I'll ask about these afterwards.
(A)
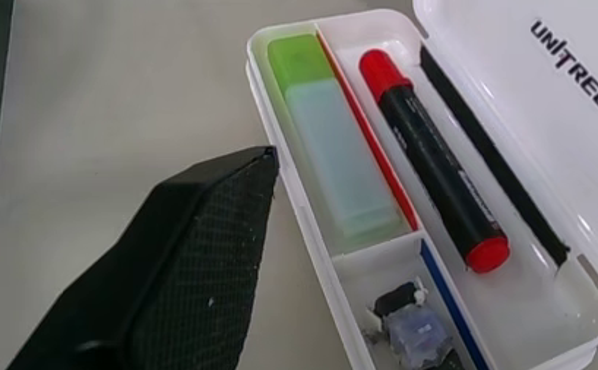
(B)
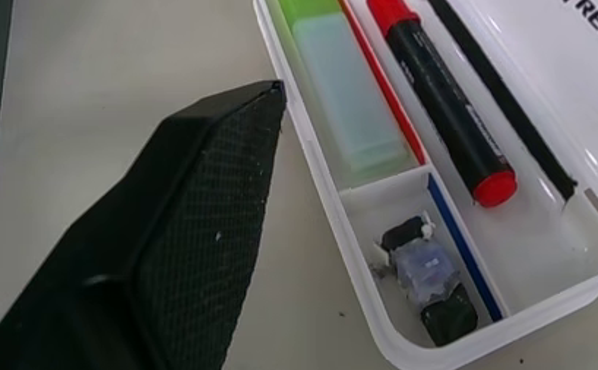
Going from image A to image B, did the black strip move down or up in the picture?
up

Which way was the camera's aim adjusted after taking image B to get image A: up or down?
up

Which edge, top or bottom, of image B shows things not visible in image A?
bottom

